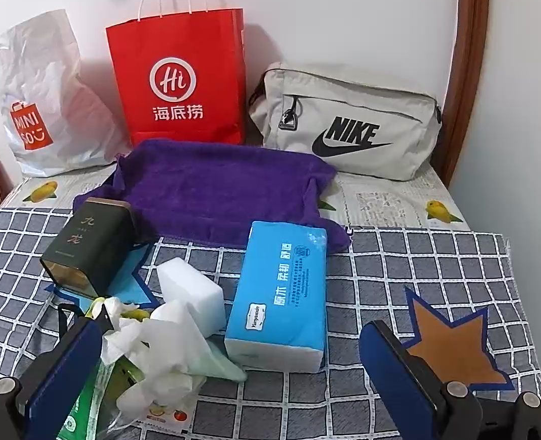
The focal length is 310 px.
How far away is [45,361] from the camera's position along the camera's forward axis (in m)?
0.066

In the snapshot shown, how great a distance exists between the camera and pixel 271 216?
444mm

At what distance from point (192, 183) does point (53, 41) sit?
36.3cm

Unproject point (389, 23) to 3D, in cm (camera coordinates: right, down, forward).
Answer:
(26.8, -41.7, 53.4)

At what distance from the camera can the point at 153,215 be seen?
15.50 inches

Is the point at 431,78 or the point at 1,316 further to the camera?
the point at 431,78

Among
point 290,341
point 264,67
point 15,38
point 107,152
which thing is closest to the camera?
point 290,341

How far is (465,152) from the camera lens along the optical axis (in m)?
0.639

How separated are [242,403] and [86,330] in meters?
0.218

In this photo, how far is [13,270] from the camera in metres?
0.343

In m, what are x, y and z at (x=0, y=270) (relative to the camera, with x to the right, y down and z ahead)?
(-0.409, 0.075, 0.338)

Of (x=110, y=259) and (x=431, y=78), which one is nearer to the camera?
(x=110, y=259)

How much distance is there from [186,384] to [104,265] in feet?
0.612

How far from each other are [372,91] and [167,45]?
36.5cm

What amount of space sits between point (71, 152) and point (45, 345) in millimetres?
377

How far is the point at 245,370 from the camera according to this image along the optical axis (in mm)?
281

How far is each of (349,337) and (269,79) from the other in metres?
0.444

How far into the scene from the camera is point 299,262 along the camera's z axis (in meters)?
0.314

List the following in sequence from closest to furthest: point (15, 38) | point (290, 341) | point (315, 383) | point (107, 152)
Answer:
point (290, 341)
point (315, 383)
point (15, 38)
point (107, 152)

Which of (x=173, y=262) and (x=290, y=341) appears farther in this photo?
(x=173, y=262)

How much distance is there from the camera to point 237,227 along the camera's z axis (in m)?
0.385

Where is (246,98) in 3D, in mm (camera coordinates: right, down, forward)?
(-43, -247, 597)

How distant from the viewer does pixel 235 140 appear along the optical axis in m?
0.572
